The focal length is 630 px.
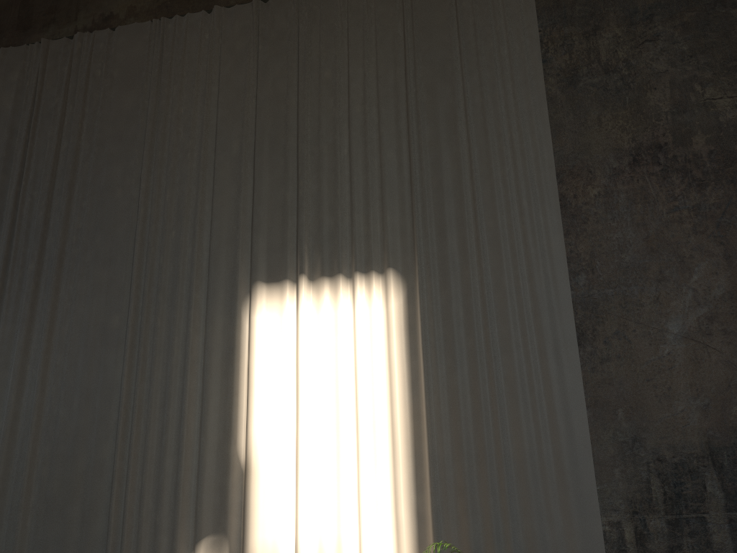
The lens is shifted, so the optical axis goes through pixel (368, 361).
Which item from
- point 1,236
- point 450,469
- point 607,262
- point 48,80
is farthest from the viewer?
point 48,80

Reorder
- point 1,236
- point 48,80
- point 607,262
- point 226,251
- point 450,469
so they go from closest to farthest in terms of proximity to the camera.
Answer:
point 450,469 → point 607,262 → point 226,251 → point 1,236 → point 48,80

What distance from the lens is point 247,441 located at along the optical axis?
690 centimetres

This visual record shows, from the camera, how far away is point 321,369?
700 centimetres

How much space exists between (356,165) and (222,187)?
1.73 meters

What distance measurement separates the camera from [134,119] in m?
8.54

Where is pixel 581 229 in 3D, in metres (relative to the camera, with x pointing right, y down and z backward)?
(2.38, -1.48, -7.06)

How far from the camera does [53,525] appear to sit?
711cm

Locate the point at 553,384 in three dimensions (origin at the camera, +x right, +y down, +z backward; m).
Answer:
(1.89, 0.23, -6.45)

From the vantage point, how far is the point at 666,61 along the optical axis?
293 inches

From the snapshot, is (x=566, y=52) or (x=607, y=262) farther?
(x=566, y=52)

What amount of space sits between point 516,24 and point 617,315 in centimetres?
392

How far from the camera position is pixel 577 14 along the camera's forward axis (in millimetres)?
7847

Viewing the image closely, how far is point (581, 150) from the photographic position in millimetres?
7324

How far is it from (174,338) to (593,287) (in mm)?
4785

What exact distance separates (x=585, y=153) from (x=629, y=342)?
233 cm

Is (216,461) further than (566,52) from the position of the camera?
No

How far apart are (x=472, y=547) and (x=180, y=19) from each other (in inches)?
316

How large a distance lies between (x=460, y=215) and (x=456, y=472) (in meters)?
2.90

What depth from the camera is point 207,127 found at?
27.2ft

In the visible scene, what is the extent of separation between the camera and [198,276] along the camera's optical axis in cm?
765

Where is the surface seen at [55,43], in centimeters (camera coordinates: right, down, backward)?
(-457, -464, -923)

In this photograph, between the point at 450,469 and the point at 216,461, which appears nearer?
the point at 450,469
